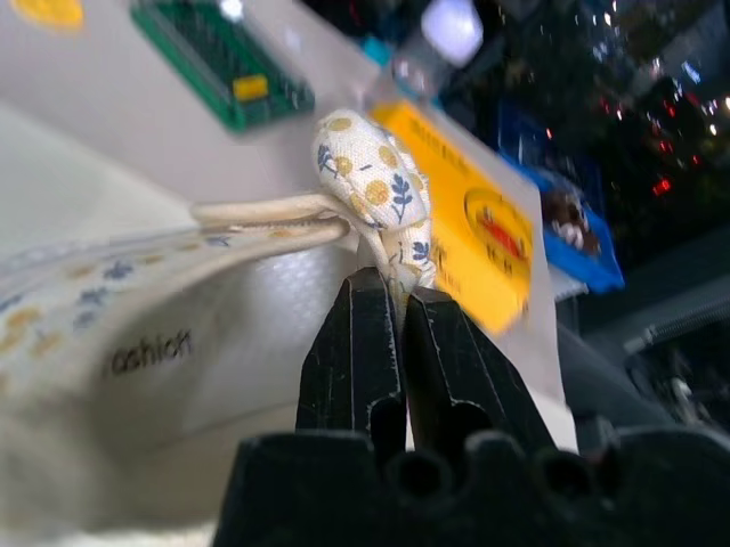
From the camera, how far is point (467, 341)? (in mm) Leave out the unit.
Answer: 73
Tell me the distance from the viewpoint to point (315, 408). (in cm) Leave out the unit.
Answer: 6.2
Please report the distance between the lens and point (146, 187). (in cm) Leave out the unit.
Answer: 28.8
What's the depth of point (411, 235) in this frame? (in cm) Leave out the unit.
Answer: 10.0
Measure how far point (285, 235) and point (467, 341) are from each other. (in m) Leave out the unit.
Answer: 0.056
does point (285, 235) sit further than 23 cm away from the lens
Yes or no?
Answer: no
